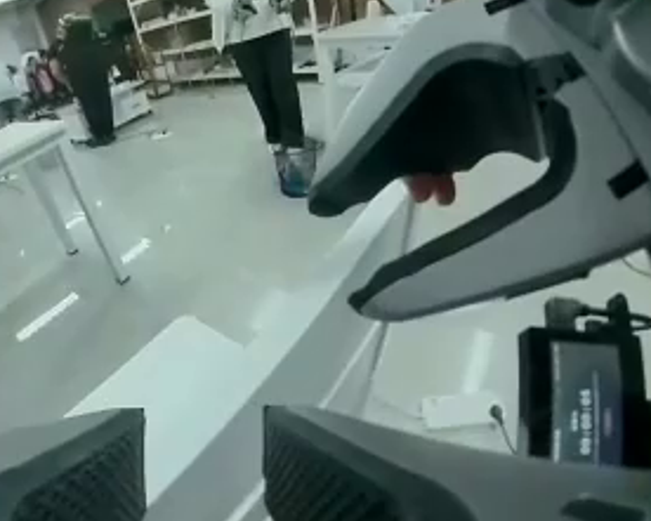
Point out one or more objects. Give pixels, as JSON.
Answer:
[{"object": "rail", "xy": [324, 335]}]

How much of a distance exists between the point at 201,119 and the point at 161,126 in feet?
1.519

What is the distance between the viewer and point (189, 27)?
159.82 inches

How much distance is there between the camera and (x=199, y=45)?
4024 millimetres

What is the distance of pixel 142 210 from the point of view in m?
1.944

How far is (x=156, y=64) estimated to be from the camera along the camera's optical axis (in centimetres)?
457.2

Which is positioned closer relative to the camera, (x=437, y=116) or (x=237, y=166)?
(x=437, y=116)

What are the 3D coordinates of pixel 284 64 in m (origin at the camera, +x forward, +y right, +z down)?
(1.909, -0.185, -1.137)

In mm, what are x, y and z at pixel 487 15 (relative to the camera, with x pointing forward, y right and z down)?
(112, 62, -82)

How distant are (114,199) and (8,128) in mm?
1031

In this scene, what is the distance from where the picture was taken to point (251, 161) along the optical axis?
7.754ft

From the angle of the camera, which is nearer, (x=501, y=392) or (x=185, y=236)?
(x=501, y=392)

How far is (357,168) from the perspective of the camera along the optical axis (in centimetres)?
13.8

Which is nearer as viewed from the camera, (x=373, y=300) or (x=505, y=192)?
(x=373, y=300)

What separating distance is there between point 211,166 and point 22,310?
5.154 feet

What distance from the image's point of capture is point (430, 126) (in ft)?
0.466

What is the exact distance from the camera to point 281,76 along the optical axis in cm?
193.5

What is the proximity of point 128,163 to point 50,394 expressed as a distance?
7.095 feet
